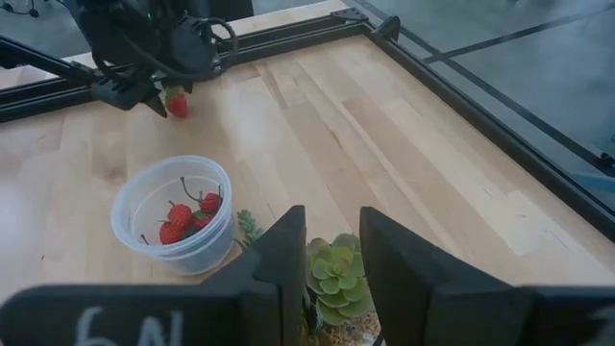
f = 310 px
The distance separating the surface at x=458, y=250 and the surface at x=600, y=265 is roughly 13.7 centimetres.
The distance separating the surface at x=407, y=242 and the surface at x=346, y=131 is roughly 39.1 centimetres.
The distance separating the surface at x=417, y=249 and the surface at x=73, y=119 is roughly 60.0 centimetres.
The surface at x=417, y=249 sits 7.1 centimetres from the camera.
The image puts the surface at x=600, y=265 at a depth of 31.0 centimetres.
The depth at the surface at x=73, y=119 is 50.1 centimetres.
